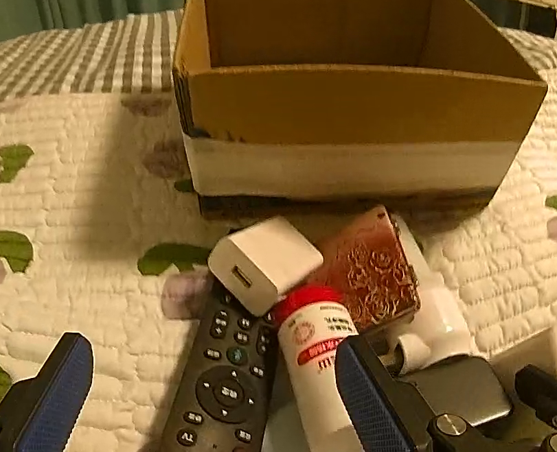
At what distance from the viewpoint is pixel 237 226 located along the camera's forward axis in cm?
27.0

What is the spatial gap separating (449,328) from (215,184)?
151 millimetres

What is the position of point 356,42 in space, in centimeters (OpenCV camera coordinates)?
(7.8, -17.1, 36.8)

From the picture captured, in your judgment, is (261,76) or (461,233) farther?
(461,233)

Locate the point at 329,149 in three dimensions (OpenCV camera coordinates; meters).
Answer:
(0.028, -0.041, 0.226)

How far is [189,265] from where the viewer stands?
0.803 feet

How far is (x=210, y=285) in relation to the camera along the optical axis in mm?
236

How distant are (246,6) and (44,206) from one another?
230mm

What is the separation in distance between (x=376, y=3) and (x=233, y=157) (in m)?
0.229

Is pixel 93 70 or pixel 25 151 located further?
pixel 93 70

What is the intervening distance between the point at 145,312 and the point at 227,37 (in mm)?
253

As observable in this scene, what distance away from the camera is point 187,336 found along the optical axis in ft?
0.683

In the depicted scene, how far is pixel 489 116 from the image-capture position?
22.0 centimetres

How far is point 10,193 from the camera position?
25.5 centimetres

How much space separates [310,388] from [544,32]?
102.73 inches

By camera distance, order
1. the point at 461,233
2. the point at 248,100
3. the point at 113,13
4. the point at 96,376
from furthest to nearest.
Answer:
the point at 113,13 → the point at 461,233 → the point at 248,100 → the point at 96,376

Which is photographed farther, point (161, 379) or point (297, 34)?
point (297, 34)

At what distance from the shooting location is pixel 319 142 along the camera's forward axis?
0.221 meters

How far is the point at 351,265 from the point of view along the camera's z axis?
230 millimetres

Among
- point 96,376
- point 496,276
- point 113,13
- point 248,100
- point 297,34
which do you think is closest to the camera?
point 96,376

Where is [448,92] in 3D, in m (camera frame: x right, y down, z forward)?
(0.092, -0.070, 0.205)

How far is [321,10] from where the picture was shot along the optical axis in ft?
1.110

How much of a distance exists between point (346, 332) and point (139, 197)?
0.172m
